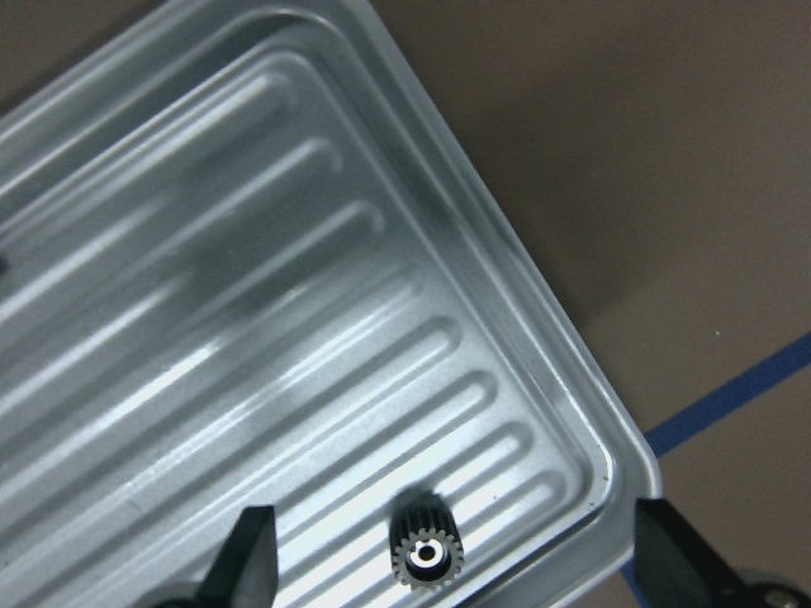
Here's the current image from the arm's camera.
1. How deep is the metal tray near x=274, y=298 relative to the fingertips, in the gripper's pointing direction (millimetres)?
12 mm
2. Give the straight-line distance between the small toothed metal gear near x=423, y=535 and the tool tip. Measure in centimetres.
1.7 cm
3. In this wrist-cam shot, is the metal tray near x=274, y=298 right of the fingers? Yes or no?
no
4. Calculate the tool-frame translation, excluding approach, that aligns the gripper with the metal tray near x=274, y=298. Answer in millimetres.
49 mm left; 58 mm up
